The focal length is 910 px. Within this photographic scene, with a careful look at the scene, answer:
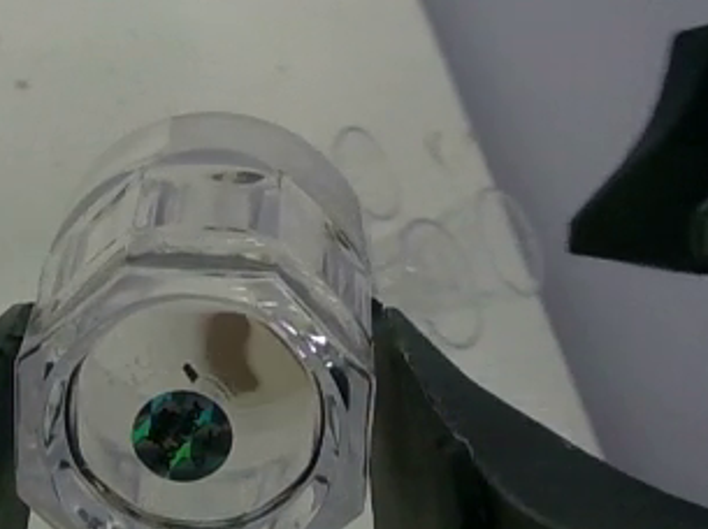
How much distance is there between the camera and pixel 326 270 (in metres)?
0.131

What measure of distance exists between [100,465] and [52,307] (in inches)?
0.91

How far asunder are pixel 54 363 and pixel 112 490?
0.067ft

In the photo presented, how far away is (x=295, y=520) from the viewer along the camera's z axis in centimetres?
13.1

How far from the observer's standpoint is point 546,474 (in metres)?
0.081

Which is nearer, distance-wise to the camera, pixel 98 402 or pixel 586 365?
pixel 98 402

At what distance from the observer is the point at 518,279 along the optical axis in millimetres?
858

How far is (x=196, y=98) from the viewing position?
0.574m

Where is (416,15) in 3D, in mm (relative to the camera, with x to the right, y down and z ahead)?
(61, -249, 902)

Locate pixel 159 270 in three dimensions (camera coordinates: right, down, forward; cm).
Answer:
(-2.7, 0.1, 12.2)

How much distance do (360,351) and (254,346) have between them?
0.048 ft

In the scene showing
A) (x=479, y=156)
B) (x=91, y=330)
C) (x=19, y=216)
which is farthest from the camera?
(x=479, y=156)

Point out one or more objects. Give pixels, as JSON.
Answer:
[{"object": "small clear glass", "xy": [196, 349]}]

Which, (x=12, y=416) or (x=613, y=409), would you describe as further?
(x=613, y=409)

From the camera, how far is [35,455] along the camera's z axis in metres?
0.122

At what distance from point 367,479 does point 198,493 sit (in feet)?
0.079

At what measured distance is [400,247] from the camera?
71.3 cm

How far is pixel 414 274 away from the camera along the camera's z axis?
2.339 feet
